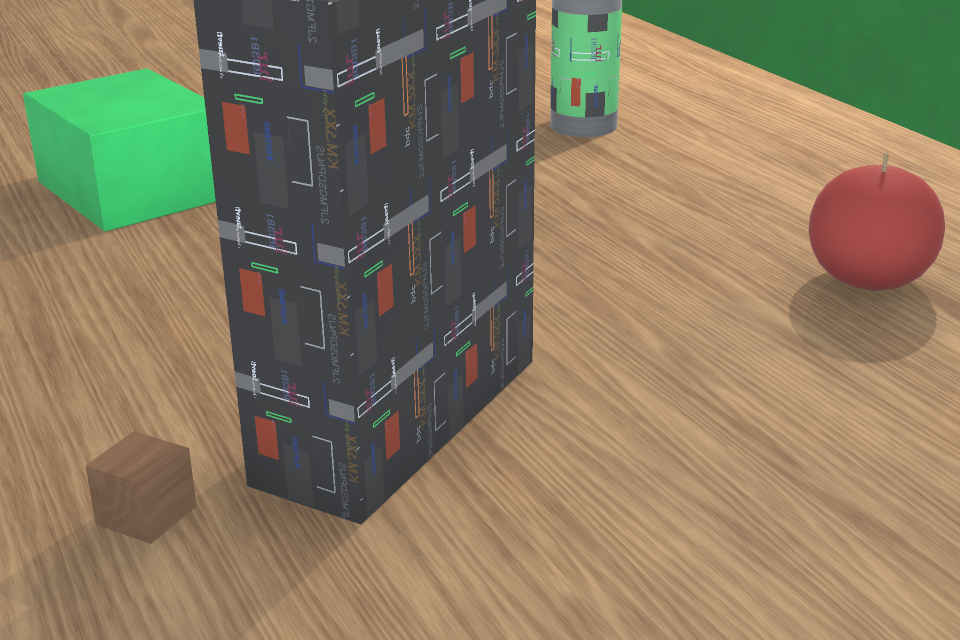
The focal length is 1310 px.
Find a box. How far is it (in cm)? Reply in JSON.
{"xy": [122, 147], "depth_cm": 79.5}
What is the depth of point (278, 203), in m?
0.487
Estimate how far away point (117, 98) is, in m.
0.843
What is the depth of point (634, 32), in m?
1.205
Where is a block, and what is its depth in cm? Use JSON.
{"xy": [141, 486], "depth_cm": 51.6}
